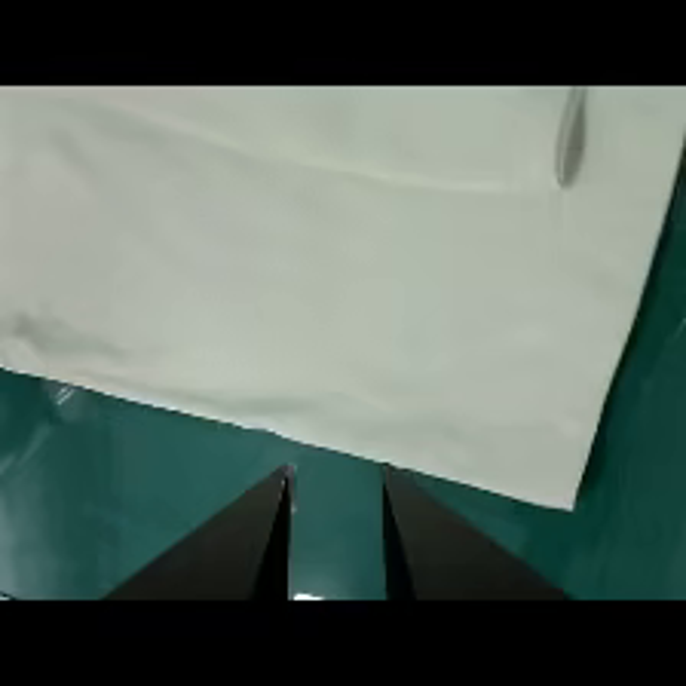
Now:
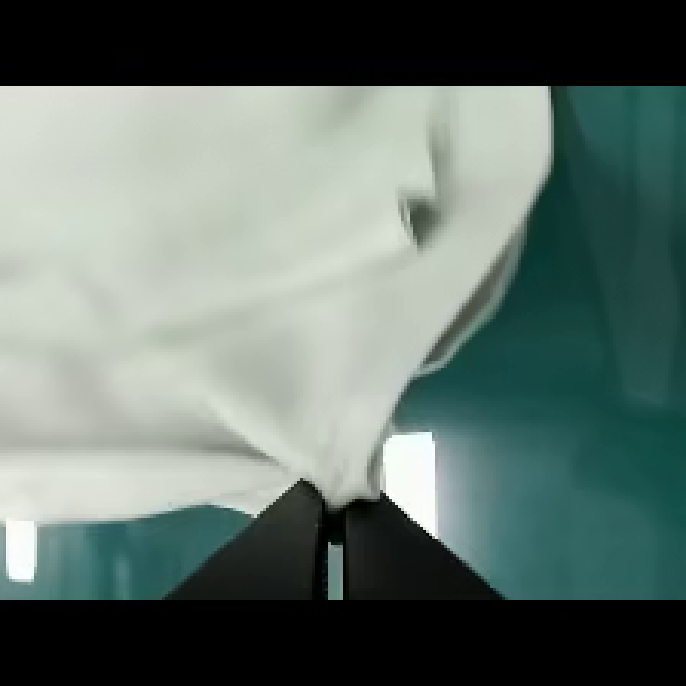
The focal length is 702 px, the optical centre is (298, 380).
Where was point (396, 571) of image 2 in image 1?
on the gripper
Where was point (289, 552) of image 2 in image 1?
on the gripper
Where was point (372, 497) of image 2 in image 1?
on the gripper
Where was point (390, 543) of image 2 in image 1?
on the gripper
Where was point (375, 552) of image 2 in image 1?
on the gripper
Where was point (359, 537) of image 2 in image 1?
on the gripper
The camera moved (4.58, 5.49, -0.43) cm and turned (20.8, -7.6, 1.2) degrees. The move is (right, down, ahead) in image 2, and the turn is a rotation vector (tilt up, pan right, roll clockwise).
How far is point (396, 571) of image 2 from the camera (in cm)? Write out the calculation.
Same point in image 1: it moves with the camera, so can't triangulate
Depth ≈ 11.1 cm
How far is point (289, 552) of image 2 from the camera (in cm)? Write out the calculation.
Same point in image 1: it moves with the camera, so can't triangulate
Depth ≈ 11.8 cm
